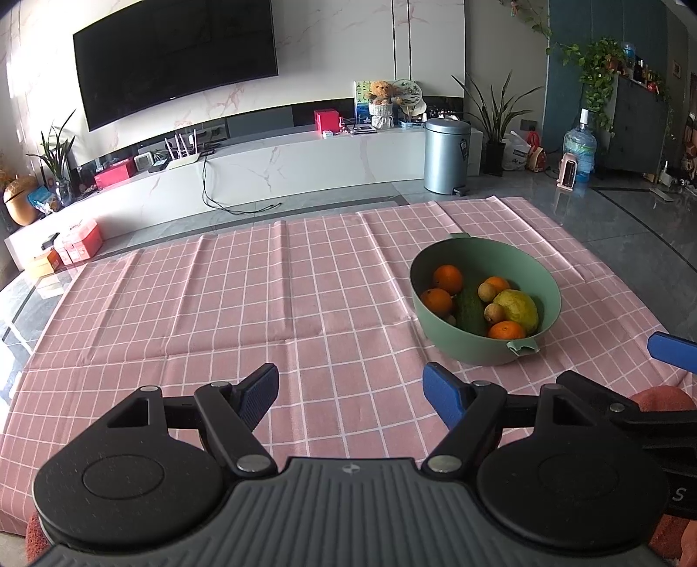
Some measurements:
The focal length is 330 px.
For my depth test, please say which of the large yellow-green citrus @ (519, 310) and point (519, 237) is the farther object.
Point (519, 237)
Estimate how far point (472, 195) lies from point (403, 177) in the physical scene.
426 mm
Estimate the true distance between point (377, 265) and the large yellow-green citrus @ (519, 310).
249 mm
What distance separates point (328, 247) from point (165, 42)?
1654 mm
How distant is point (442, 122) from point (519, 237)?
1219 mm
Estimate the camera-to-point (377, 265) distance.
534 mm
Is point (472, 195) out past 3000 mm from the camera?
No
